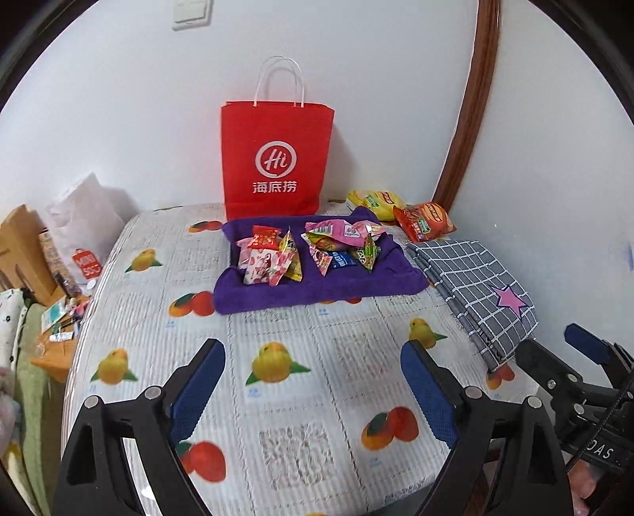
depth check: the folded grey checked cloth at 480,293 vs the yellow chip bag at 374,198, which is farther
The yellow chip bag.
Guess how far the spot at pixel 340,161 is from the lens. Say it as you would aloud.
Sixty-two centimetres.
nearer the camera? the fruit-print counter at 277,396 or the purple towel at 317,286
The fruit-print counter.
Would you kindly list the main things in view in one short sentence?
I can see a red paper bag, a purple cloth with small packets on it, two larger snack bags, a checked cloth with a star, a fruit-patterned table cover, a white bag and black gripper parts.
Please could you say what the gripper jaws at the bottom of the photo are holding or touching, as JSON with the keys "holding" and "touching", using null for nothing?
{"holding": null, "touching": null}
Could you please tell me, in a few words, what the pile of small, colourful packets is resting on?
A folded purple cloth
